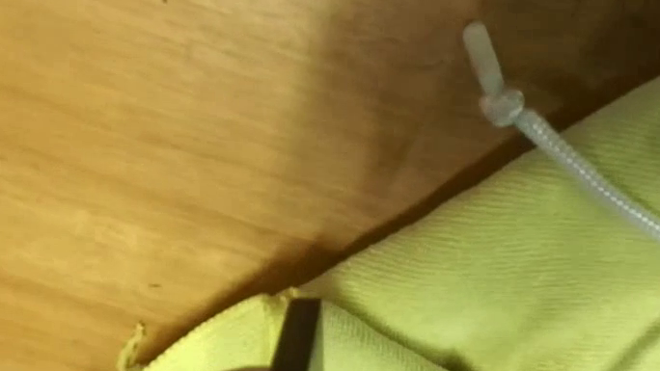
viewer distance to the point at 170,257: 23.9 centimetres
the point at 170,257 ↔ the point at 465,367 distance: 10.4 centimetres
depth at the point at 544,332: 21.1 centimetres
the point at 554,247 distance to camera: 19.9 centimetres
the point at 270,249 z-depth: 23.3 centimetres
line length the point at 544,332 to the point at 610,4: 9.7 centimetres
